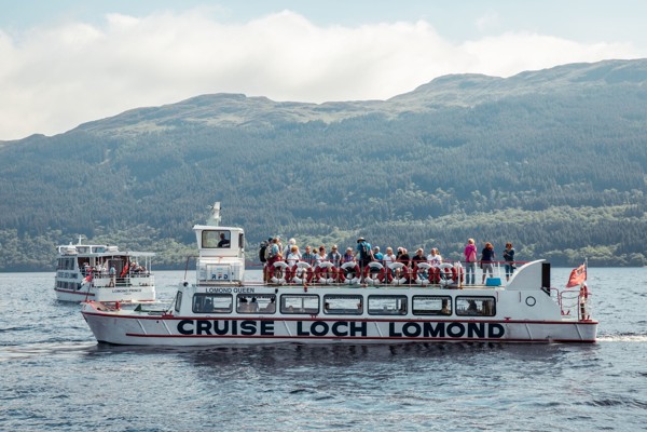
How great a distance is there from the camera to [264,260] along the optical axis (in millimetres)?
42781

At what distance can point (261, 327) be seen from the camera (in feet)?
136

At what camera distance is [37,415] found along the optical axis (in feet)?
98.4

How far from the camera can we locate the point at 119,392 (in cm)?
3319

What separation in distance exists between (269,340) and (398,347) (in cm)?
612

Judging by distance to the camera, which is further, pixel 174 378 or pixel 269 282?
pixel 269 282

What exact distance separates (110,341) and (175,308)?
4.08 metres

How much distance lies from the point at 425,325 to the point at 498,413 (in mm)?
11972

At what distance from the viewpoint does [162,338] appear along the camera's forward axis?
137ft

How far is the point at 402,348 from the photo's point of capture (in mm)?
41000

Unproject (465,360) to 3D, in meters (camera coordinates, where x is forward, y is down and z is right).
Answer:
(38.53, 6.34, 6.25)

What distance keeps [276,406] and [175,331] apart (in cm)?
1268

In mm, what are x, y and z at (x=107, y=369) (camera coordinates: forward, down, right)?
(37688, 6622, -9317)

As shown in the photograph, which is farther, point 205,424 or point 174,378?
point 174,378

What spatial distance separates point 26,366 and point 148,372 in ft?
22.4

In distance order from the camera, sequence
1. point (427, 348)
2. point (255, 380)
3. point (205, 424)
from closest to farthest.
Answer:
point (205, 424), point (255, 380), point (427, 348)

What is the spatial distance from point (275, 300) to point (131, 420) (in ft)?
44.1

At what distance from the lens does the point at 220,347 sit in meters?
41.7

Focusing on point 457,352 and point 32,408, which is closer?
point 32,408

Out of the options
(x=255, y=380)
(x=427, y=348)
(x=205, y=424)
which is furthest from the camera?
(x=427, y=348)

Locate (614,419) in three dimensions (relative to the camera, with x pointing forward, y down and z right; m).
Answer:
(28.95, 6.73, 9.62)

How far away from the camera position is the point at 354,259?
42.6 m

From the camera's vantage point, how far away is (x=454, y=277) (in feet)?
138
